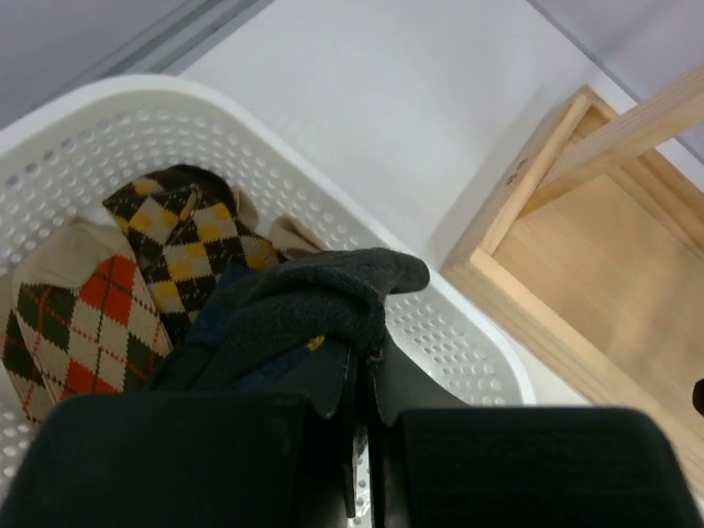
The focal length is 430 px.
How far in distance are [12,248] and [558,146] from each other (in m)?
0.417

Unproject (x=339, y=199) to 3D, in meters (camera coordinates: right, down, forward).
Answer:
(-0.012, -0.041, 0.269)

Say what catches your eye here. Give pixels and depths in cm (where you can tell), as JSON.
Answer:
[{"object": "basket", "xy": [330, 209], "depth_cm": 27.9}, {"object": "dark navy sock", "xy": [319, 297]}, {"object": "brown-yellow argyle sock", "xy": [182, 231], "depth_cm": 27.7}]

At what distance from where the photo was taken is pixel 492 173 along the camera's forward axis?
41.9 cm

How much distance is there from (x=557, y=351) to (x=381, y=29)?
1.131 ft

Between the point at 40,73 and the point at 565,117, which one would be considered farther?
the point at 565,117

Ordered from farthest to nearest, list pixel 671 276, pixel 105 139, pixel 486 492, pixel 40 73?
1. pixel 671 276
2. pixel 40 73
3. pixel 105 139
4. pixel 486 492

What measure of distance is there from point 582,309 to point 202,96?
0.370m

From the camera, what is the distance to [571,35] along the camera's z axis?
52.1 cm

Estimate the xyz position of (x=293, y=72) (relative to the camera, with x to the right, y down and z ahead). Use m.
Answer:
(-0.058, -0.173, 0.384)

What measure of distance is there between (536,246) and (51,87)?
44.4 centimetres

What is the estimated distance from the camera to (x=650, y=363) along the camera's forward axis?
16.24 inches

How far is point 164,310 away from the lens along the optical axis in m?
0.274

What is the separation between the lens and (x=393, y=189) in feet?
1.257

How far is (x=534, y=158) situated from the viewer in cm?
37.4

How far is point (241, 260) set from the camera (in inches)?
11.53

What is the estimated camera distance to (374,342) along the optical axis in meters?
0.110

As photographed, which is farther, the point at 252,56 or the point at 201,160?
the point at 252,56
